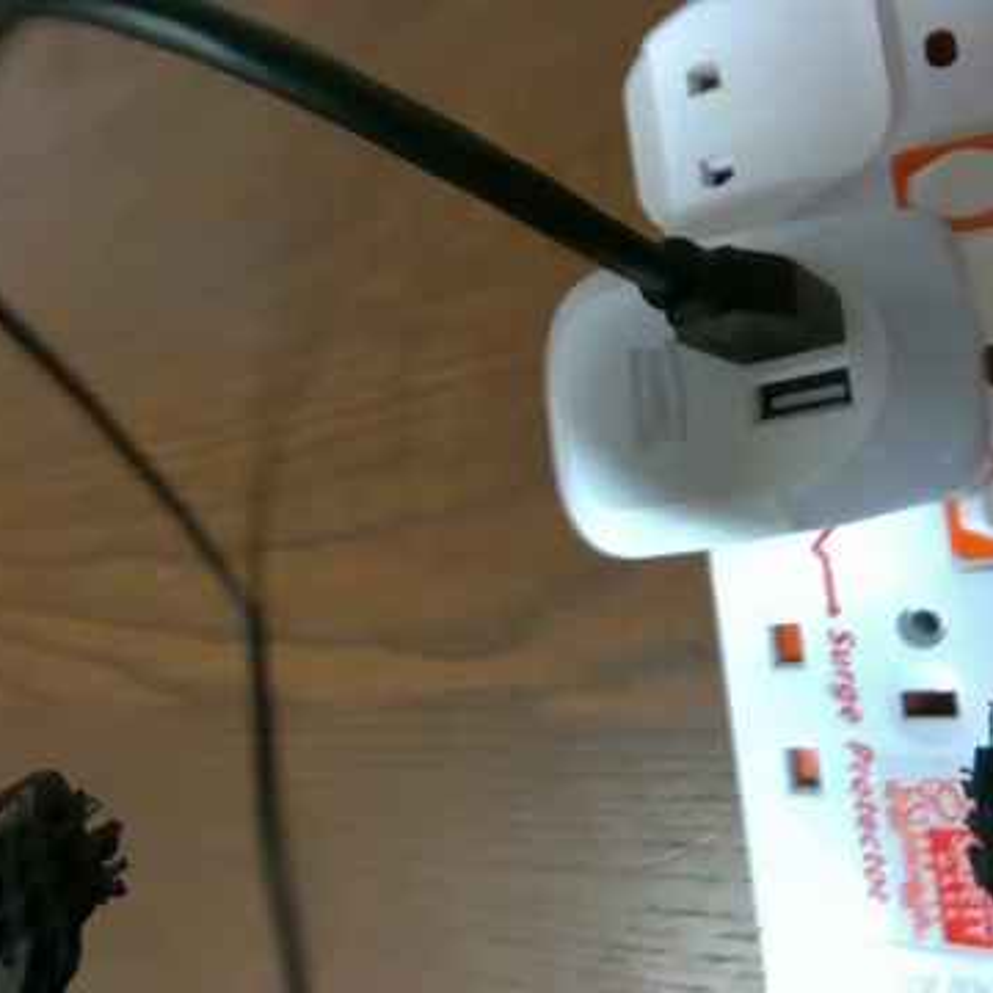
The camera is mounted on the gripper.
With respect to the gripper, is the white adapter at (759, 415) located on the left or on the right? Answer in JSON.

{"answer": "right"}

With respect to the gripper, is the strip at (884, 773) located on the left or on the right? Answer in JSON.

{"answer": "right"}

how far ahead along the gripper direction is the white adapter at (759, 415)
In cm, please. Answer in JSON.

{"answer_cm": 5.3}

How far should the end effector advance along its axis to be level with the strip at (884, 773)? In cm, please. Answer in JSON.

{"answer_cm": 4.6}

